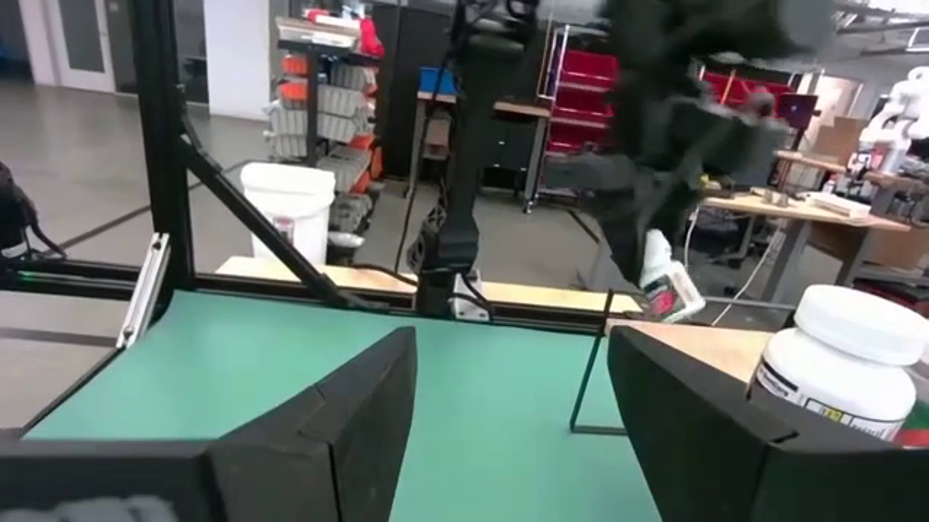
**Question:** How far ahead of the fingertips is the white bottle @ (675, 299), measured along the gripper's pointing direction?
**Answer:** Still 231 mm.

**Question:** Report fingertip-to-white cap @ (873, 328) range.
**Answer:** Something like 209 mm.

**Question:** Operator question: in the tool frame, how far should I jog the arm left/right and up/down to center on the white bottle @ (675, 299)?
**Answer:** Move the gripper 150 mm right and 95 mm down.

